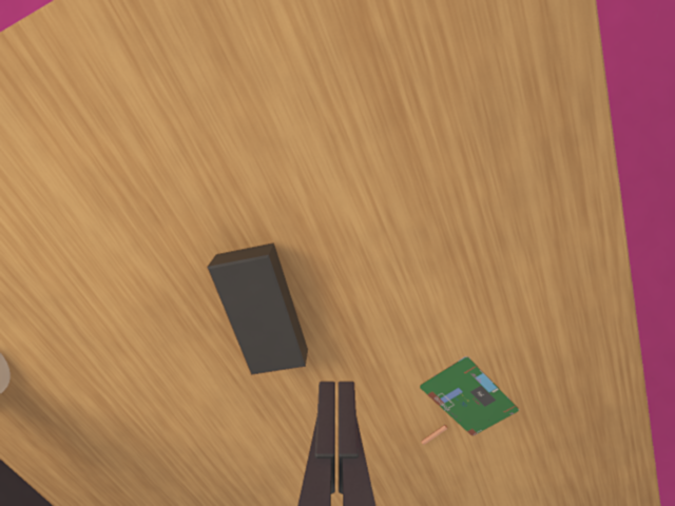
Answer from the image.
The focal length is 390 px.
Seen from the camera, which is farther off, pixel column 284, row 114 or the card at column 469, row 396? card at column 469, row 396
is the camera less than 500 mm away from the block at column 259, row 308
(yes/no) Yes
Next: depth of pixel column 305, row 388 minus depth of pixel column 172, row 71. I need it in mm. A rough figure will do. 112
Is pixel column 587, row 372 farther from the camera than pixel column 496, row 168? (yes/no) Yes
